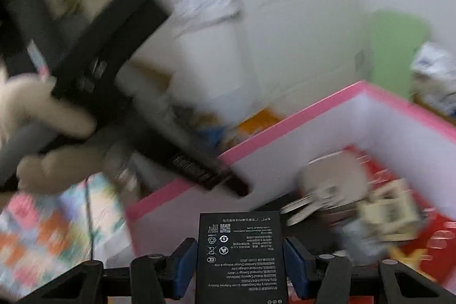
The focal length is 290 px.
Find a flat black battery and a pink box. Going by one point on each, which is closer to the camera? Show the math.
Flat black battery: pixel (241, 262), depth: about 11.9 cm
Pink box: pixel (435, 129), depth: about 23.2 cm
Comparison: 11.9 < 23.2
Closer: flat black battery
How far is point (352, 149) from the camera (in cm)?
34.9
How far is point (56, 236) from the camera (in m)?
0.91
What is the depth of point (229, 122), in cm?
145.5
